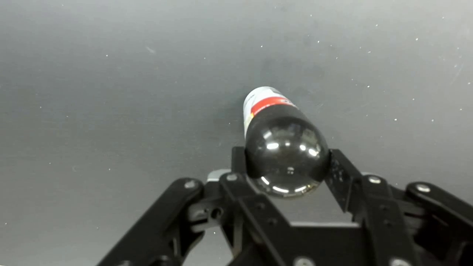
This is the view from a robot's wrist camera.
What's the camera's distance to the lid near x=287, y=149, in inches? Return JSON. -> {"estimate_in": 5.9}
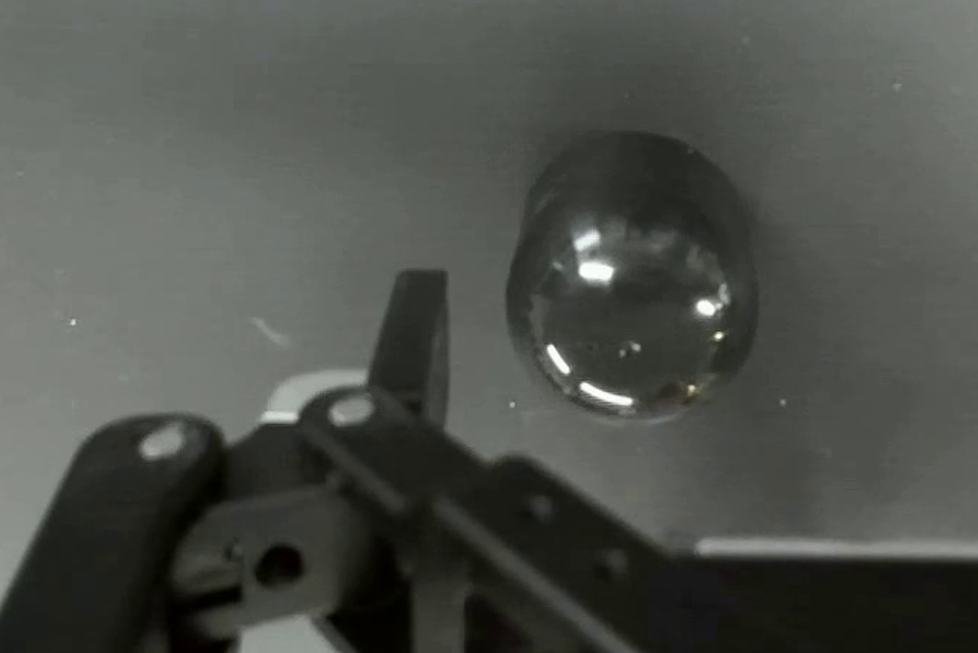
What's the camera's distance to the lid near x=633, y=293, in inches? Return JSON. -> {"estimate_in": 7.9}
